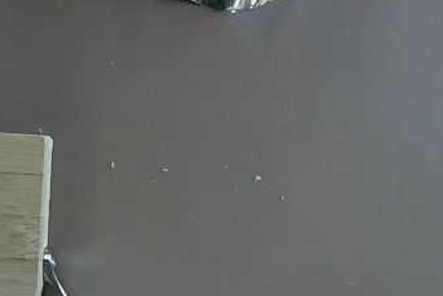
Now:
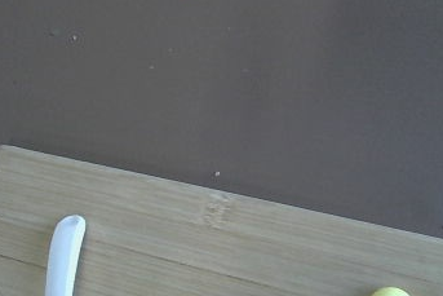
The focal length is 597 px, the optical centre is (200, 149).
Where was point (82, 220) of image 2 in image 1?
out of view
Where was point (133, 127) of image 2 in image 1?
out of view
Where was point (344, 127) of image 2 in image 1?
out of view
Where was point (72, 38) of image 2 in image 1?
out of view
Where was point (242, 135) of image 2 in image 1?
out of view
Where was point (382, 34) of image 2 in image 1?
out of view
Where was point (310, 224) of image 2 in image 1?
out of view
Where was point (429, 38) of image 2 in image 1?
out of view
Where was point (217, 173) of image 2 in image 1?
out of view
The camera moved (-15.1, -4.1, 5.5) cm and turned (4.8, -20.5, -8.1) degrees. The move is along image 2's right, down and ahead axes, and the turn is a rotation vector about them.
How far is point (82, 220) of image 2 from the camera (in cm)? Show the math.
In image 1: out of view, so can't triangulate
Depth by eye ≈ 33.5 cm
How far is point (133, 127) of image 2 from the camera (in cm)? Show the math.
In image 1: out of view, so can't triangulate
Depth by eye ≈ 35.3 cm
